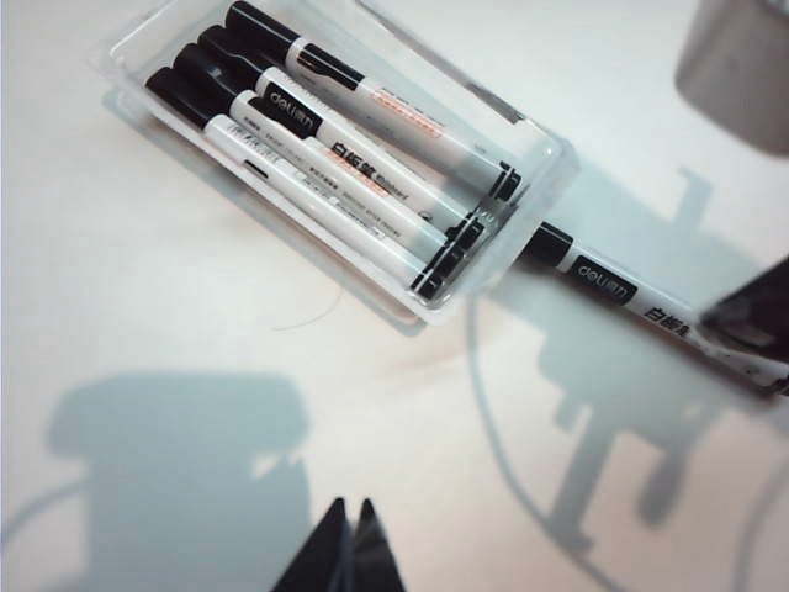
Q: What translation, sideways and vertical only, points the jaws at the packaging box seen at [544, 144]?
A: 72 mm to the right and 15 mm up
Q: Ignoring left-right and up-down, how far ahead of the fingers along the gripper's pointing direction is the packaging box seen at [544, 144]?
A: 200 mm
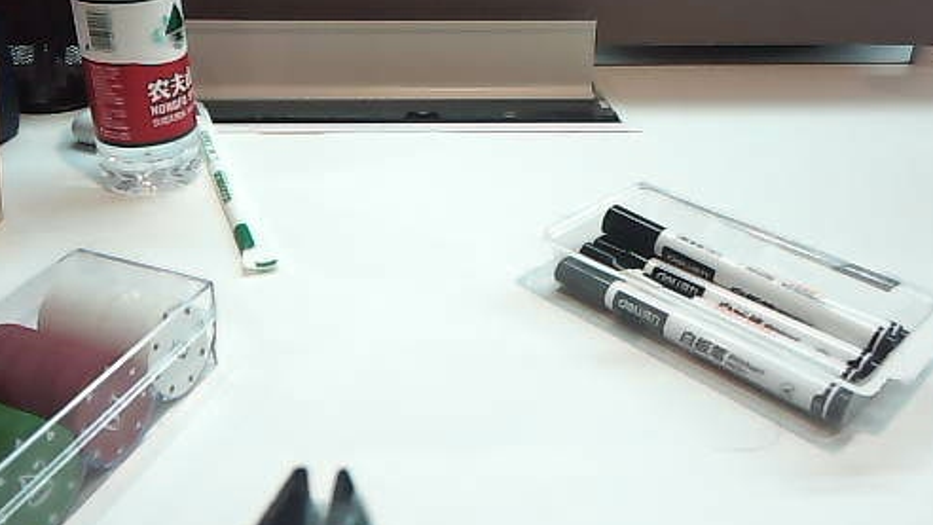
Q: Ignoring left-right and up-down, how far ahead of the fingers along the gripper's pointing direction is the markers seen at [721, 306]?
A: 252 mm
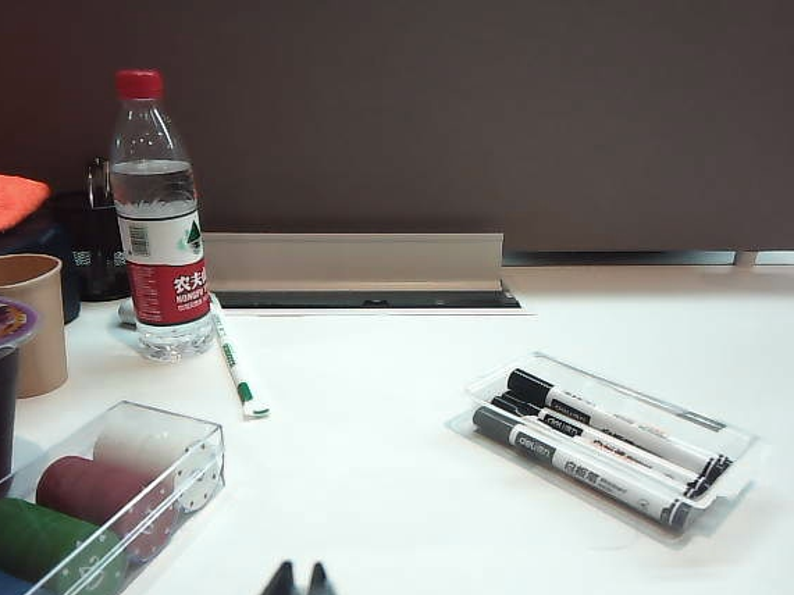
Q: Ignoring left-right and up-down, how far ahead of the fingers along the gripper's pointing direction is the white-green pen seen at [235, 370]?
A: 369 mm
